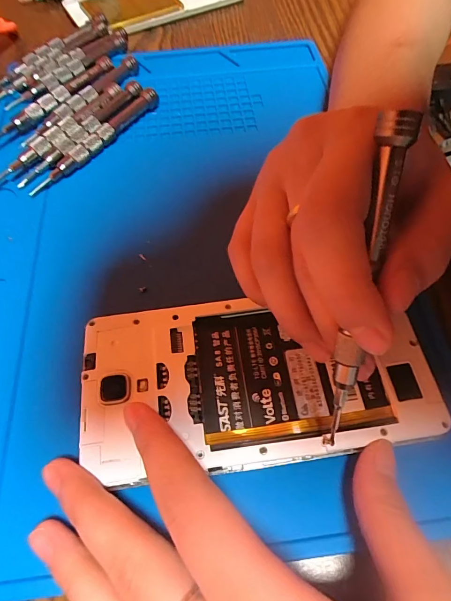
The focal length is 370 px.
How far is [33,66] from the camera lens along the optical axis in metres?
0.254

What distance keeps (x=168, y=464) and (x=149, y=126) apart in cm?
20.8

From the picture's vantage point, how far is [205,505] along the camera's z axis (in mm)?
101

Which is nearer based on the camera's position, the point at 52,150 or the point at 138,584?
the point at 138,584

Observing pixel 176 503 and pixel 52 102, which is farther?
pixel 52 102

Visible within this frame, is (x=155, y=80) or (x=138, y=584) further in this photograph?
(x=155, y=80)

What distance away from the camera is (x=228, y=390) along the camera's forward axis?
0.150 m

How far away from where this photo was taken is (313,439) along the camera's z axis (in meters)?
0.136

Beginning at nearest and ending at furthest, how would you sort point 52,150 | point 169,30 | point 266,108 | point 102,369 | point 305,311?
point 305,311 < point 102,369 < point 52,150 < point 266,108 < point 169,30

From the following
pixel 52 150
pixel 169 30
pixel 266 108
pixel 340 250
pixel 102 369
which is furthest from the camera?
pixel 169 30

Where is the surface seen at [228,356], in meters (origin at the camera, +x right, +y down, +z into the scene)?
(0.001, 0.024, 0.157)

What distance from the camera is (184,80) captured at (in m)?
0.260

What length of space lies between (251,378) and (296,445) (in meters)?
0.031

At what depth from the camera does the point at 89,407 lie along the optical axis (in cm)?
14.2

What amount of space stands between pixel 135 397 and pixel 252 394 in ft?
0.152

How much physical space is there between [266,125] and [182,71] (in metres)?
0.084

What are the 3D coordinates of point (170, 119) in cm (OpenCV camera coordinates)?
(-3.6, -11.9, 24.1)

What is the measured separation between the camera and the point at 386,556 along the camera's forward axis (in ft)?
0.352

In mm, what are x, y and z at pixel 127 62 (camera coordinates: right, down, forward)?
(-69, -167, 257)

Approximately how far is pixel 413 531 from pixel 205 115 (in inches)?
9.55

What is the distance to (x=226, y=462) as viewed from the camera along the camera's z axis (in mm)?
133

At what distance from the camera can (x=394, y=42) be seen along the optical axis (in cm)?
19.3
